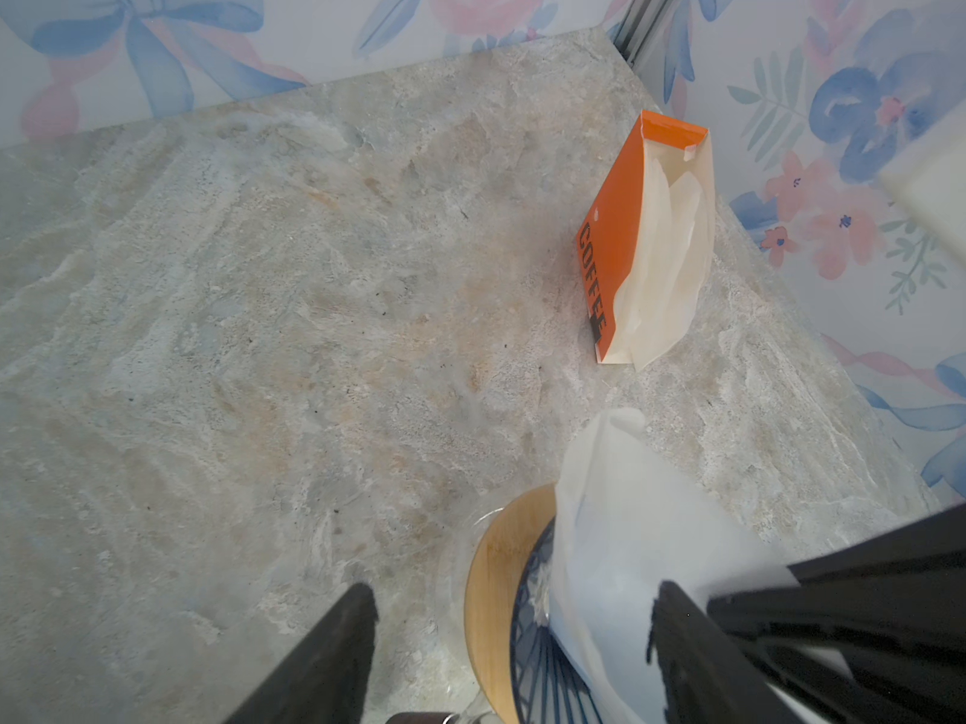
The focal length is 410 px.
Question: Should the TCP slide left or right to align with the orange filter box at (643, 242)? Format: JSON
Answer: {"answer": "right"}

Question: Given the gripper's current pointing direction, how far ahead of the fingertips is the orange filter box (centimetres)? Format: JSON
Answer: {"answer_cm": 23.0}

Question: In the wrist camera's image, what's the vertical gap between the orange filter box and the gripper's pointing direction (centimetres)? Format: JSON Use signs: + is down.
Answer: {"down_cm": -3.5}

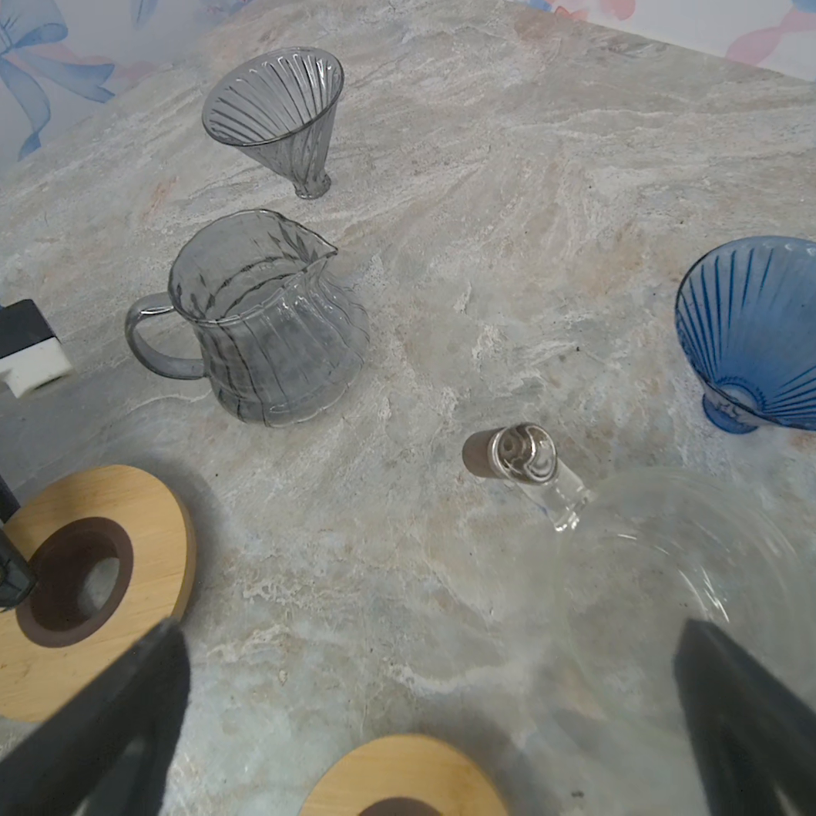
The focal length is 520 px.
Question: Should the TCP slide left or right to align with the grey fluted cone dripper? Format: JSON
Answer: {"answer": "left"}

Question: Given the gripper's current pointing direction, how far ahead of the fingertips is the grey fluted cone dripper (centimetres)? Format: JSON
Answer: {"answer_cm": 39.5}

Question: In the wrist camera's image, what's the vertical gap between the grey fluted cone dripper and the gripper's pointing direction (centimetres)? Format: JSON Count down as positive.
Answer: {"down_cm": -6.4}

